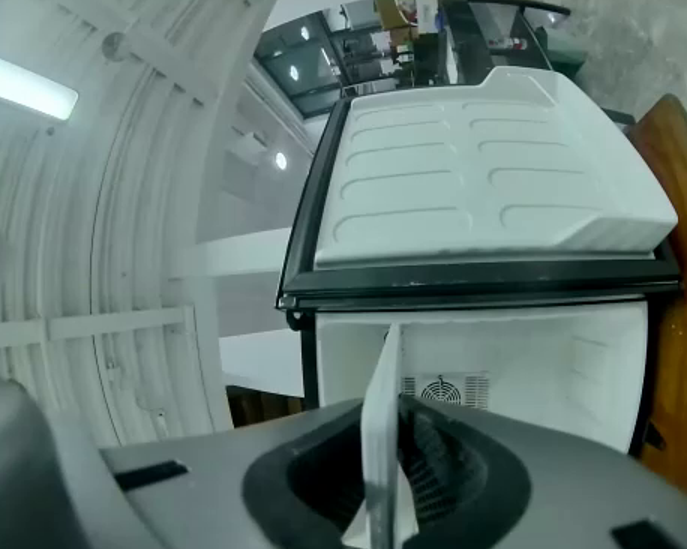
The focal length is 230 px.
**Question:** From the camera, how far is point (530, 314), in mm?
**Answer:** 197 millimeters

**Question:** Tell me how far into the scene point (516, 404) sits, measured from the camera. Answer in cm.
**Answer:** 33.5 centimeters

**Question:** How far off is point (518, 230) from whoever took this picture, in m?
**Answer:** 0.192 meters

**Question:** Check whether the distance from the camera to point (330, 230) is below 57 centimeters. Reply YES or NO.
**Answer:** YES

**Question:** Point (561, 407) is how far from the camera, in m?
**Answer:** 0.281 meters

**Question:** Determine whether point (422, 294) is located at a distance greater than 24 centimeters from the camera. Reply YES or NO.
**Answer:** NO

